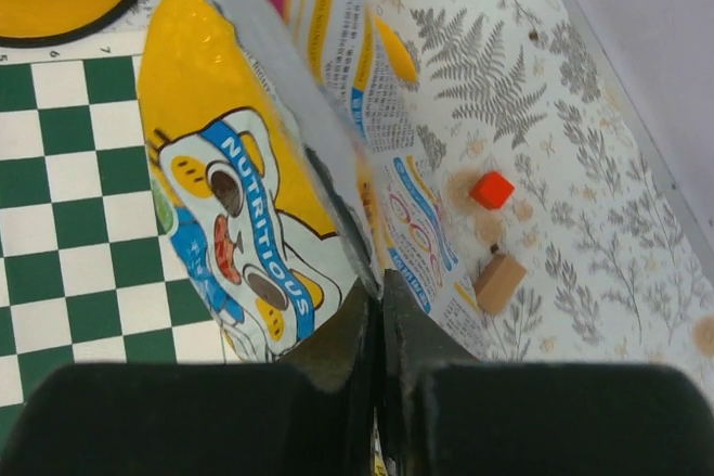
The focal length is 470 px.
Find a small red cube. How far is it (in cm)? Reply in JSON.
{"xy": [493, 189], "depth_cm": 40.5}
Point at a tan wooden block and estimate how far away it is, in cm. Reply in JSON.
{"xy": [503, 274], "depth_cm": 40.4}
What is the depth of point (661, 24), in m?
0.403
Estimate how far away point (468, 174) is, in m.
0.427
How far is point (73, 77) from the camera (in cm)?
36.9
